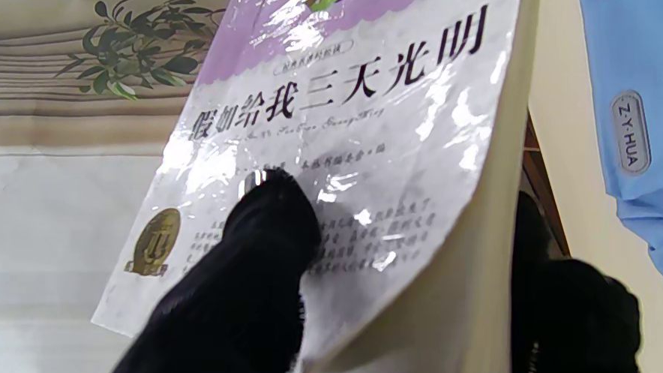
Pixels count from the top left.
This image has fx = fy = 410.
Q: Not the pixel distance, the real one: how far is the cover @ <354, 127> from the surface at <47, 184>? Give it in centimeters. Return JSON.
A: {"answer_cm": 68.3}
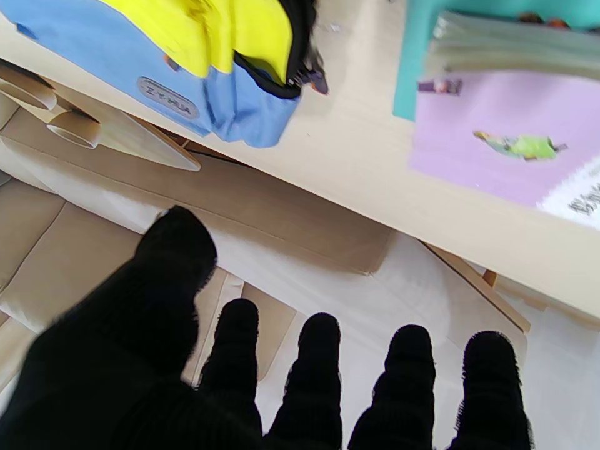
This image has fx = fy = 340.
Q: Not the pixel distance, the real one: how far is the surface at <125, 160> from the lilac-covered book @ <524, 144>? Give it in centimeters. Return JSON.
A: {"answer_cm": 65.9}
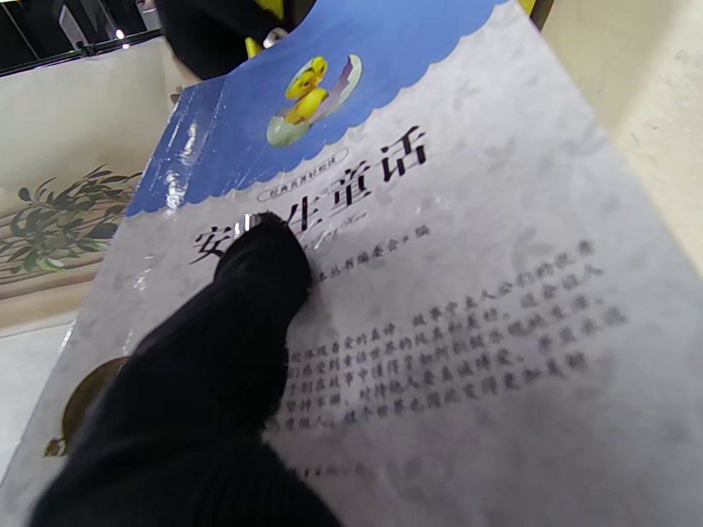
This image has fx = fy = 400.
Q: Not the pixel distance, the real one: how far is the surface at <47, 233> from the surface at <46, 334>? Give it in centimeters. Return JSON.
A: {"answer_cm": 24.5}
